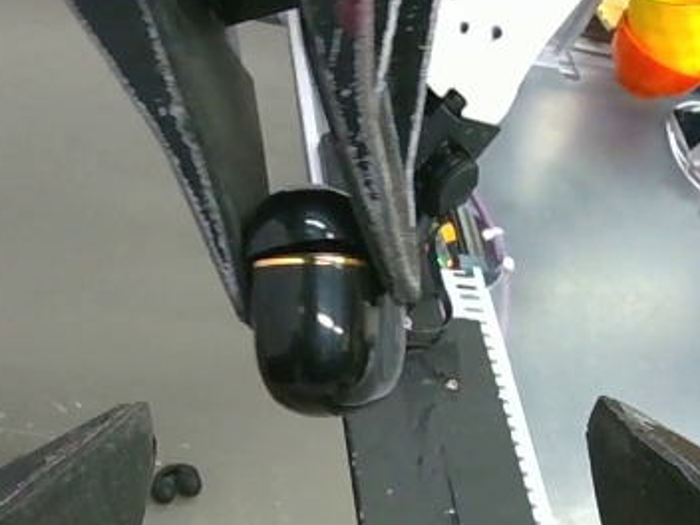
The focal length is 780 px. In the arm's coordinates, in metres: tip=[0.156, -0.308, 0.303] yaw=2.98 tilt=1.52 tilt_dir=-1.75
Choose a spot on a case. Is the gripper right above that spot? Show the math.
Case: at (311, 301)
Going straight down, the gripper lands at: (367, 423)
Offset right in the picture ≈ -0.015 m
Offset up in the picture ≈ 0.013 m
Picture right, in the arm's axes = (cos(yaw), sin(yaw)) = (cos(2.98), sin(2.98)) = (-0.987, 0.161)
Picture up, in the arm's axes = (-sin(yaw), cos(yaw)) = (-0.161, -0.987)
Move = offset right × picture right + offset up × picture up = -0.015 × (-0.987, 0.161) + 0.013 × (-0.161, -0.987) = (0.013, -0.015) m
Target = tip + move = (0.156, -0.308) + (0.013, -0.015) = (0.169, -0.323) m
Length of the move = √(0.013² + (-0.015)²) = 0.01985 m
Lined up (within 0.02 m)? 0.01985 < 0.02, so yes
